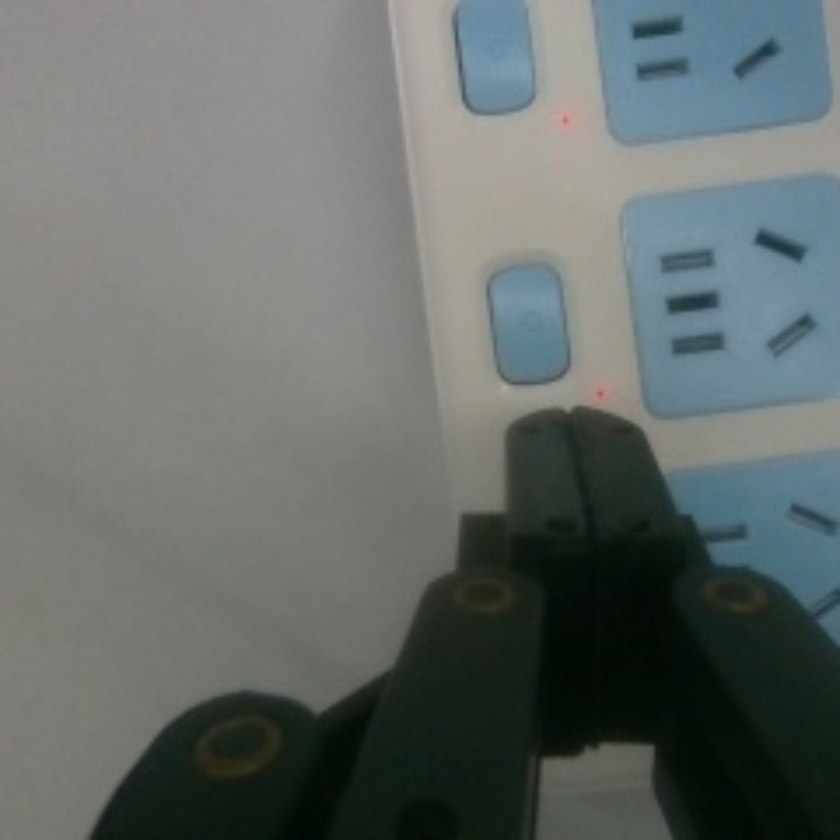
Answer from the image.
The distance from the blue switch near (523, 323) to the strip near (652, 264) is 2.2 cm.
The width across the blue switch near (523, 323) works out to 1.1 cm.
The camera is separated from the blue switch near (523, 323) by 11.8 cm.
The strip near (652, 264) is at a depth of 11.6 cm.
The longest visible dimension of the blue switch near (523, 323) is 1.9 cm.
